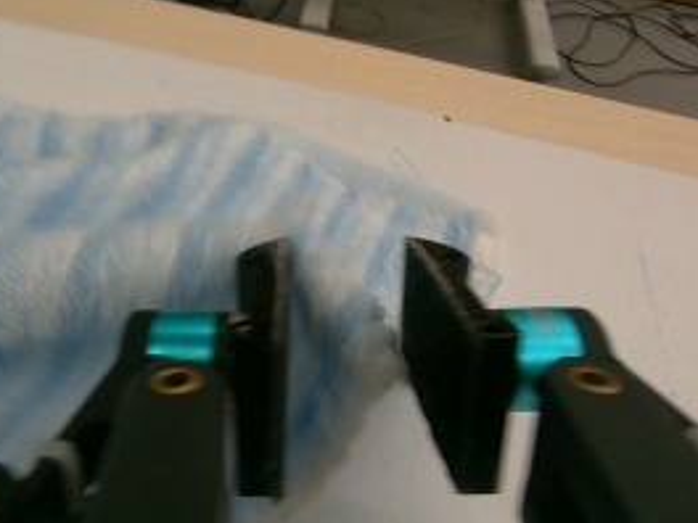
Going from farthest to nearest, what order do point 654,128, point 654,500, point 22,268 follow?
point 654,128
point 22,268
point 654,500

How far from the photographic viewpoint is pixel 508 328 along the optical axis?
79 mm

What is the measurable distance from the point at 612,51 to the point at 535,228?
171.8 centimetres

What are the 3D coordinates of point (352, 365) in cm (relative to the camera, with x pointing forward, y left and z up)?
(11.6, -0.1, -2.1)

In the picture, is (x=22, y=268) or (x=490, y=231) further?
(x=490, y=231)

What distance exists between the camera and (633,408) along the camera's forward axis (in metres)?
0.07

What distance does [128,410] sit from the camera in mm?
59

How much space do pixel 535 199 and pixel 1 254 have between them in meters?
0.17

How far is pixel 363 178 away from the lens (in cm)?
20.7

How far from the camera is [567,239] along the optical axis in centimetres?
20.7

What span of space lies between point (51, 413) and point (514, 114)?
8.84 inches

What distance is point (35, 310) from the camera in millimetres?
119

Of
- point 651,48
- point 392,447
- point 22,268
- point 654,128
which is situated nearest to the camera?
point 22,268

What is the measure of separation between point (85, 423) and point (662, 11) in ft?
7.31

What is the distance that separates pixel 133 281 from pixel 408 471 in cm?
8.1

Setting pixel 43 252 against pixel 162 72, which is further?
pixel 162 72

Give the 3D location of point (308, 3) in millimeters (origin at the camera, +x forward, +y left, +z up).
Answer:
(1485, 109, 666)

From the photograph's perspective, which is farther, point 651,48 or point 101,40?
point 651,48

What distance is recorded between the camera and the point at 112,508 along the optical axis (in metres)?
0.05

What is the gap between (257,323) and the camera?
7.9 cm

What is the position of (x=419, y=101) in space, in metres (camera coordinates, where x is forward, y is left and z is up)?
(0.260, -0.030, 0.071)

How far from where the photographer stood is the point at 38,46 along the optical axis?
8.97 inches
